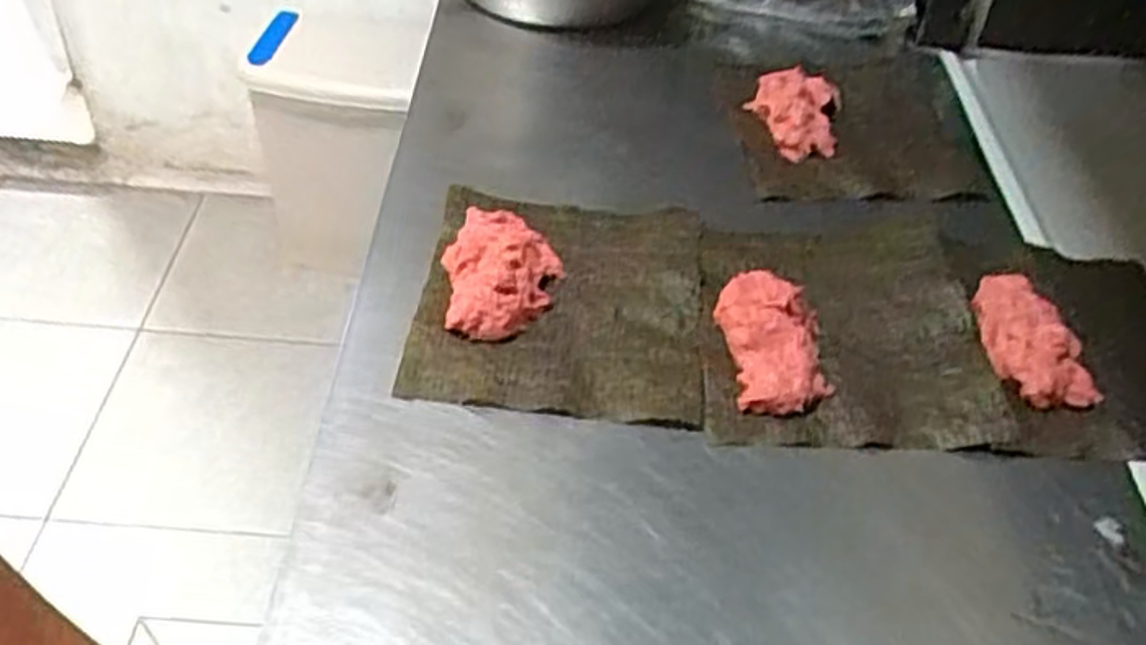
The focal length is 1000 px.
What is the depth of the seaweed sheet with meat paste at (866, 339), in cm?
65.9
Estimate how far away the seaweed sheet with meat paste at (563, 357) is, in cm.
66.1
